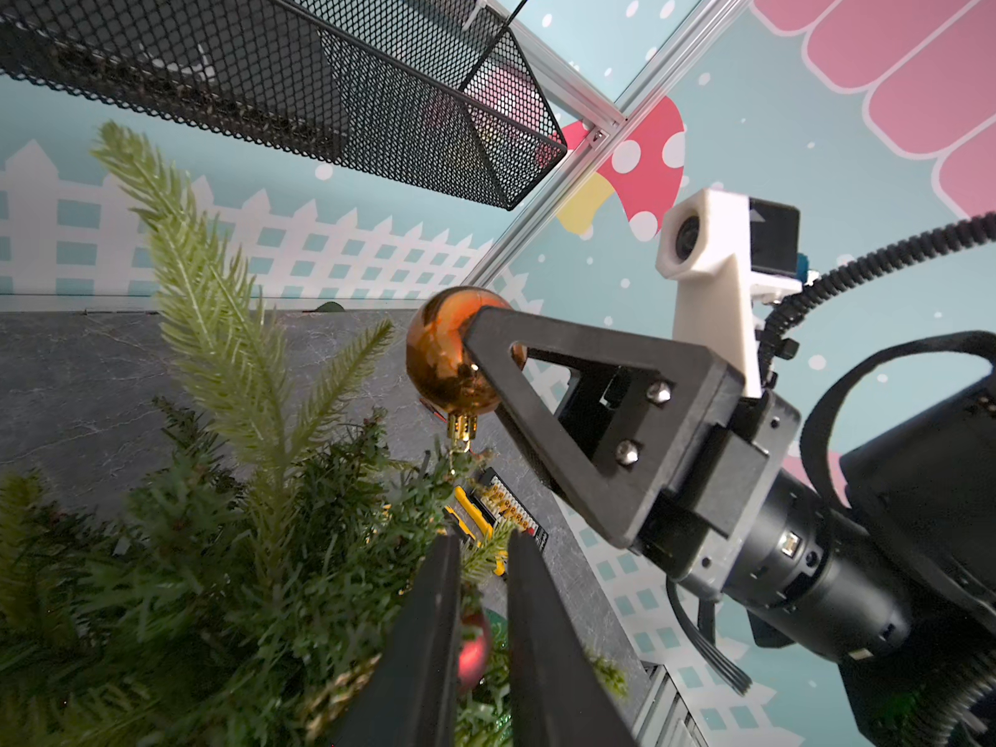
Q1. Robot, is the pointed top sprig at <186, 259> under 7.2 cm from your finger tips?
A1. No

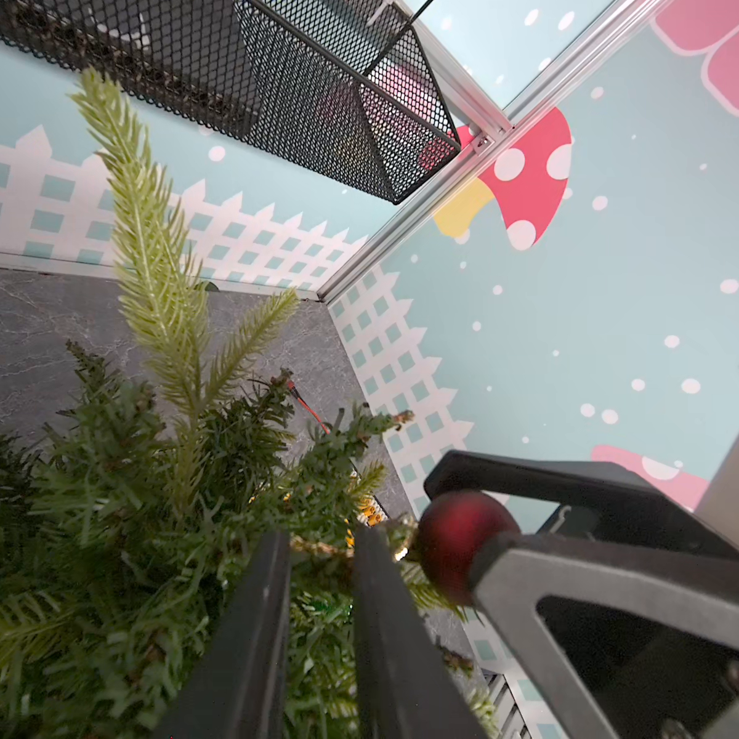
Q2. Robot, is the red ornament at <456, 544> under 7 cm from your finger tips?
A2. Yes

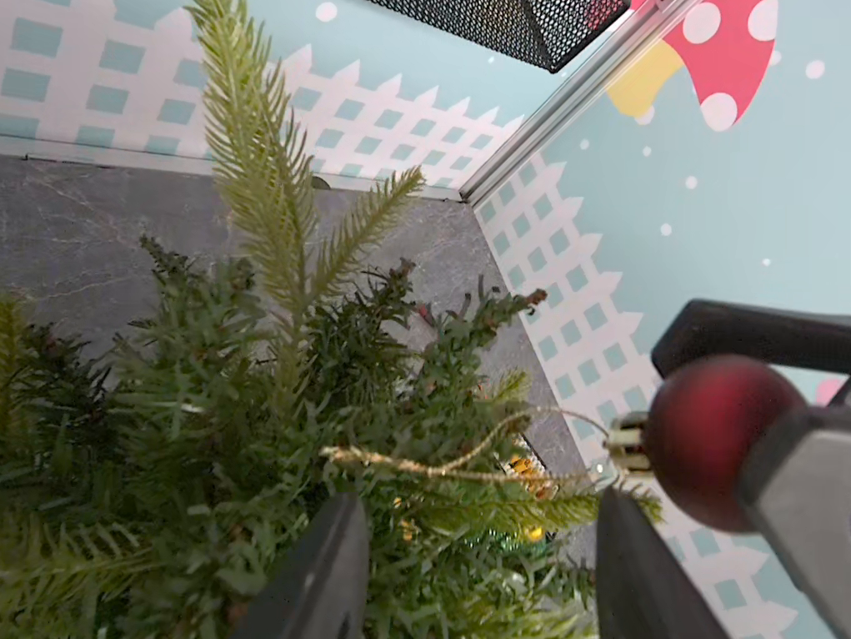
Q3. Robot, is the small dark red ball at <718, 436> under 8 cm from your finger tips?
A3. Yes

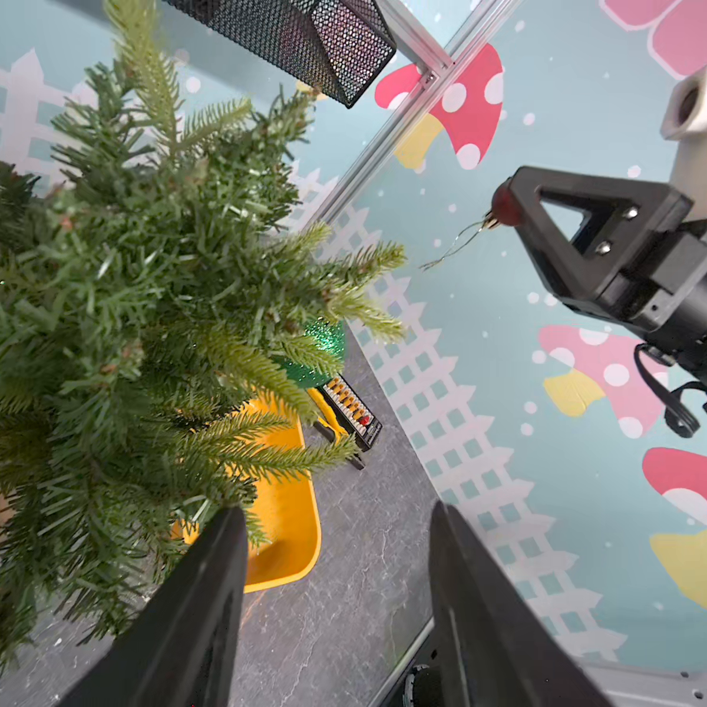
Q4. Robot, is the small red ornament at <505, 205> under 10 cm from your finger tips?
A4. No

